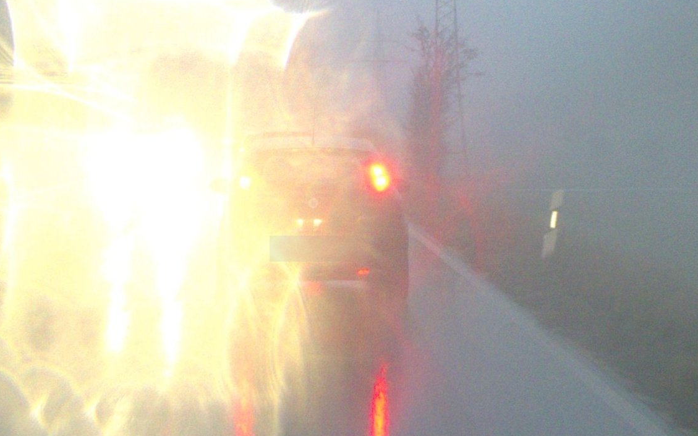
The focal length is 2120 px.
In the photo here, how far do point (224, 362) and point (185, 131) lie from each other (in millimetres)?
44514

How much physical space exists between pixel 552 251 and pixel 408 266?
6012 mm

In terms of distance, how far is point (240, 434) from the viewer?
1720 centimetres

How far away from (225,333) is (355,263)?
1.21 meters

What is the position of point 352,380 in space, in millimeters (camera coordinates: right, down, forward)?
(28, 1313, 17310)

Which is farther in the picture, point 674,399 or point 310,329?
point 310,329

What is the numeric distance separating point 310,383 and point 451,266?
4.92 ft

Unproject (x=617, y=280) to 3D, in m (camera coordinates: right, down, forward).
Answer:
(2.39, 0.55, 18.87)

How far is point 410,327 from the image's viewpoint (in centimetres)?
1727

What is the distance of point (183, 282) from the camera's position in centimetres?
1741

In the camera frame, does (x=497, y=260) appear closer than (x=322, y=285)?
No

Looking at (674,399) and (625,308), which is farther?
(625,308)

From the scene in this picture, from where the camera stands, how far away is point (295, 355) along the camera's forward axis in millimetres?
17307

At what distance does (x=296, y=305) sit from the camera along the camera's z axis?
56.9 ft

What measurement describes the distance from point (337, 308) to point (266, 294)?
0.60m

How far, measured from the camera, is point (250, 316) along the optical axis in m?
17.2

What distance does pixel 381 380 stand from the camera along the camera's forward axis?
1731 centimetres

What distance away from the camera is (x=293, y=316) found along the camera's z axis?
1732 centimetres

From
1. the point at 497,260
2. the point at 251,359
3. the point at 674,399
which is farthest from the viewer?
the point at 497,260

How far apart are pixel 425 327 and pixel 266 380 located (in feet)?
4.50

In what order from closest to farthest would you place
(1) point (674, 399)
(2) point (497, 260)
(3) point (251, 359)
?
(1) point (674, 399) → (3) point (251, 359) → (2) point (497, 260)

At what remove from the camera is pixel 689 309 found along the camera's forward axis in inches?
621

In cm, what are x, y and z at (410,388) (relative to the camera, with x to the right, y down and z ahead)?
(50, 138, 1737)
